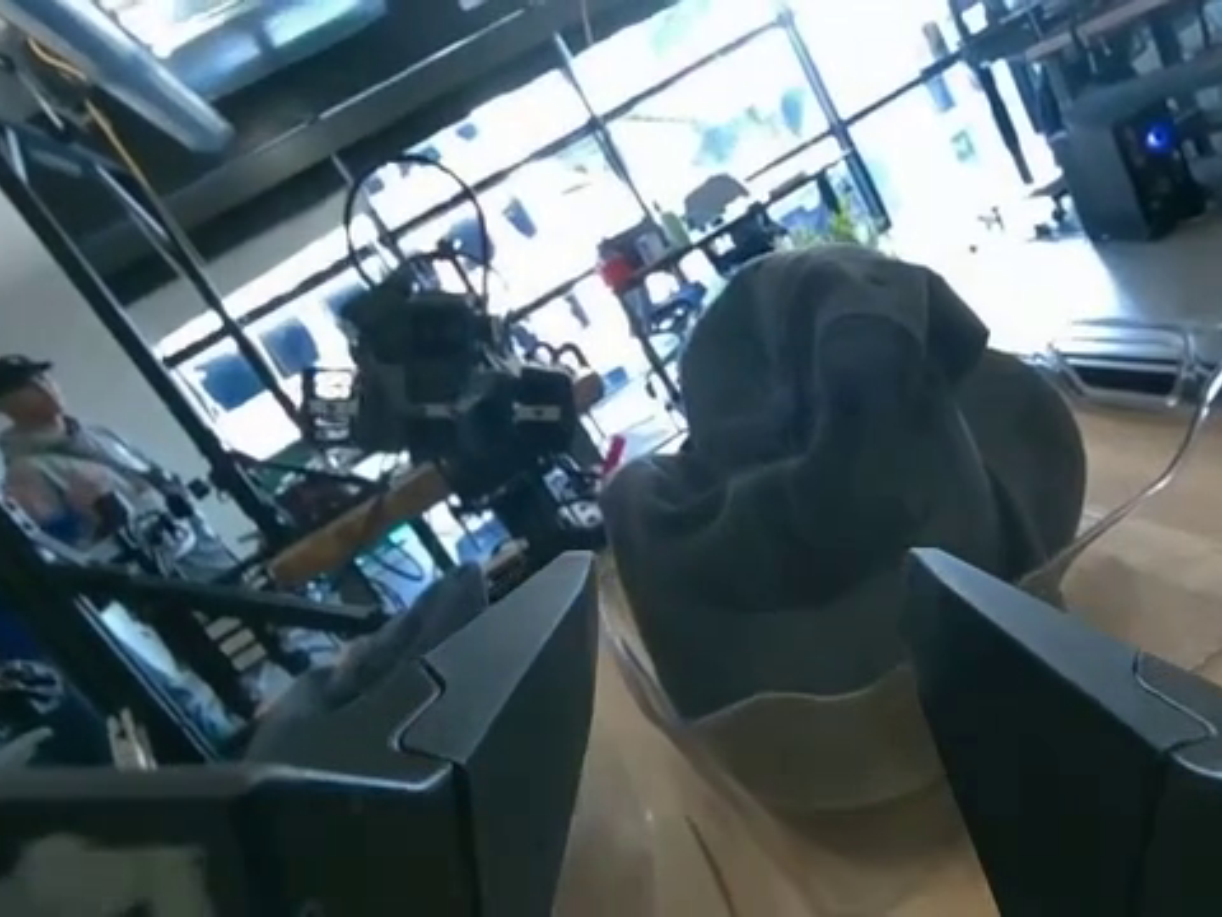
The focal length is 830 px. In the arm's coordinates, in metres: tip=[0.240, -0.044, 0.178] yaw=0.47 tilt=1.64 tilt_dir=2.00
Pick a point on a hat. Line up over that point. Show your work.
Hat: pixel (846, 472)
Going straight down, the gripper lands: below the picture
Gap right in the picture ≈ 0.019 m
Gap up in the picture ≈ 0.174 m
Picture right, in the arm's axes = (cos(yaw), sin(yaw)) = (cos(0.47), sin(0.47)) = (0.892, 0.453)
Picture up, in the arm's axes = (-sin(yaw), cos(yaw)) = (-0.453, 0.892)
Move = gap right * picture right + gap up * picture up = 0.019 * (0.892, 0.453) + 0.174 * (-0.453, 0.892) = (-0.062, 0.164) m
Target = tip + move = (0.240, -0.044) + (-0.062, 0.164) = (0.178, 0.120) m
Length of the move = sqrt((-0.062)^2 + 0.164^2) = 0.175 m
Lined up before moving (within 0.02 m)? 0.175 >= 0.02, so no
